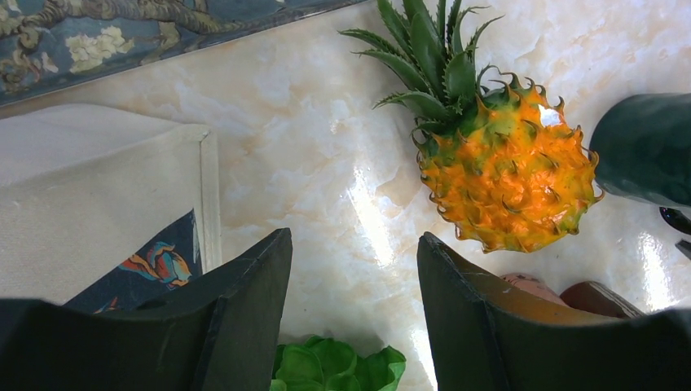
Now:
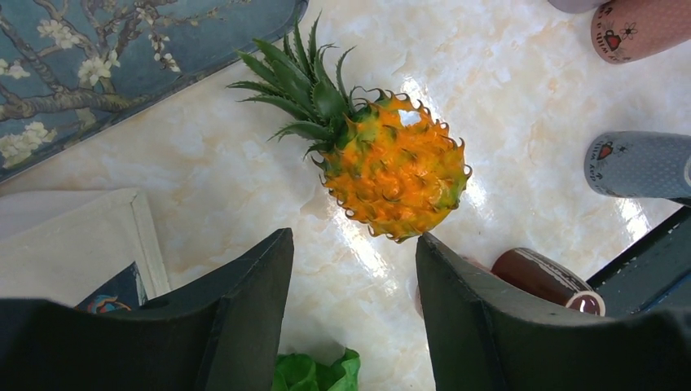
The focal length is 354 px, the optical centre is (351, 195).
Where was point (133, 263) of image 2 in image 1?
[192, 210]
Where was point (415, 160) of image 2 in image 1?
[555, 169]
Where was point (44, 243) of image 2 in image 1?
[114, 172]
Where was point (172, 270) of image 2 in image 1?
[226, 223]
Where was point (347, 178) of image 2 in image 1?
[460, 171]
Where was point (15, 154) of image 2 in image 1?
[85, 59]
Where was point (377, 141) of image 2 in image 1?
[512, 137]
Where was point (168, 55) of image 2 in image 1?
out of view
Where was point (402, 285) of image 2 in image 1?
hidden
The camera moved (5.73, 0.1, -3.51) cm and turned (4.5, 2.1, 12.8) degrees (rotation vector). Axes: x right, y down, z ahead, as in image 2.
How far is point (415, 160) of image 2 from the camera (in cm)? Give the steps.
Same point in image 1: (555, 169)
Lens distortion: small
Without the rotation = (555, 169) rotated by (-4.5, -2.1, -12.8) degrees = (529, 155)
Disparity in x = 529 - 415 = 114 px
Pixels from centre = 529 - 351 = 178 px
Depth = (focal length * move right - pixels from centre * move ahead) / disparity = (354 * 5.73 - 178 * (-3.51)) / 114 = (2028.42 - (-624.78)) / 114 = 2653.2 / 114 = 23.3 cm
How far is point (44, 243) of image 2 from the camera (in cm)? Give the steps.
Same point in image 1: (114, 172)
Lens distortion: small
Without the rotation = (114, 172) rotated by (-4.5, -2.1, -12.8) degrees = (98, 255)
Disparity in x = 98 - 44 = 54 px
Pixels from centre = 98 - 351 = -253 px
Depth = (focal length * move right - pixels from centre * move ahead) / disparity = (354 * 5.73 - (-253) * (-3.51)) / 54 = (2028.42 - 888.03) / 54 = 1140.39 / 54 = 21.1 cm
